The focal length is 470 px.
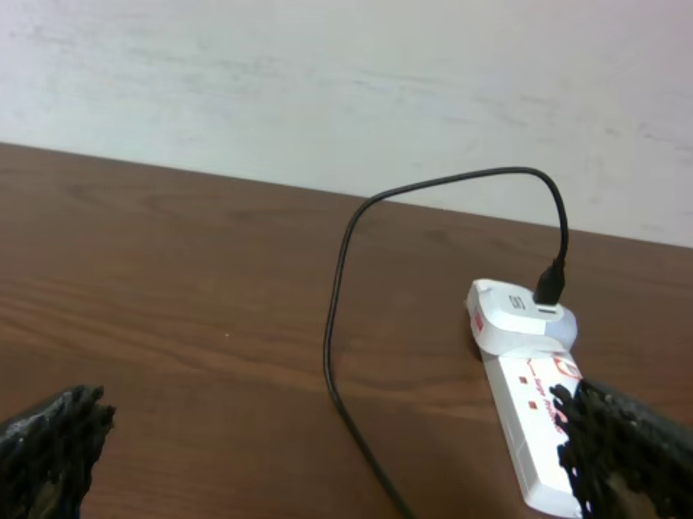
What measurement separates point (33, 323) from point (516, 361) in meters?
0.35

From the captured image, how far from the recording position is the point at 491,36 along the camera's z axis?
1.708 feet

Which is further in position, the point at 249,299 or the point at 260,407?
the point at 249,299

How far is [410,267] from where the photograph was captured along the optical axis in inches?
18.41

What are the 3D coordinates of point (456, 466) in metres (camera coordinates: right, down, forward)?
(0.065, 0.123, 0.281)

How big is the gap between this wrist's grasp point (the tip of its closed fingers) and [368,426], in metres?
0.22

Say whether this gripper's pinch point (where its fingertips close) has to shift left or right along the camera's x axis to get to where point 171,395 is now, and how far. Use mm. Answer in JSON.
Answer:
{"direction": "left", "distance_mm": 108}

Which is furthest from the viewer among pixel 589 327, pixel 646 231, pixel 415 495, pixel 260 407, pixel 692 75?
pixel 646 231

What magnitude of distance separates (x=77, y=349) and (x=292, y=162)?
36.3 cm

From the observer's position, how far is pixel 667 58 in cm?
52.5

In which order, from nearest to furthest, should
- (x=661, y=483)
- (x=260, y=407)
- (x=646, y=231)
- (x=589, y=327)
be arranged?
1. (x=661, y=483)
2. (x=260, y=407)
3. (x=589, y=327)
4. (x=646, y=231)

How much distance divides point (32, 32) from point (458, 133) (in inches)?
20.75

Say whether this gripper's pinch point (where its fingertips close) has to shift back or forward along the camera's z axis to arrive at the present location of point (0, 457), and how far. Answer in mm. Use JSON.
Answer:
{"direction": "back", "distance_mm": 26}

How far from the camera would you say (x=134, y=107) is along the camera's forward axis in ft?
1.89

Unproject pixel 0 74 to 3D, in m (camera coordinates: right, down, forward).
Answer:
(-0.436, -0.234, 0.562)

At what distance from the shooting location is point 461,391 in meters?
0.33

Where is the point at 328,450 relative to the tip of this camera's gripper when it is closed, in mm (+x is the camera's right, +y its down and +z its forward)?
(-6, 79, 183)

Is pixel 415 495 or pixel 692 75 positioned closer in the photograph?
pixel 415 495

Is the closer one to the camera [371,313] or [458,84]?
[371,313]

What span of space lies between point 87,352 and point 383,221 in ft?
1.12

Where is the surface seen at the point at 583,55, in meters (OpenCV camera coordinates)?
(0.262, -0.226, 0.527)

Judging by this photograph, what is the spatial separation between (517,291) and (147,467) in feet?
0.91

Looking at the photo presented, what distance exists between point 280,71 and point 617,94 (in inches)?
15.28

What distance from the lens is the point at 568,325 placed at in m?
0.33

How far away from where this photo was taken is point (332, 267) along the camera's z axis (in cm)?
45.0

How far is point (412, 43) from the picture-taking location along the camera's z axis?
52.7 centimetres

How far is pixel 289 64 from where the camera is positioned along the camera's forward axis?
1.782 feet
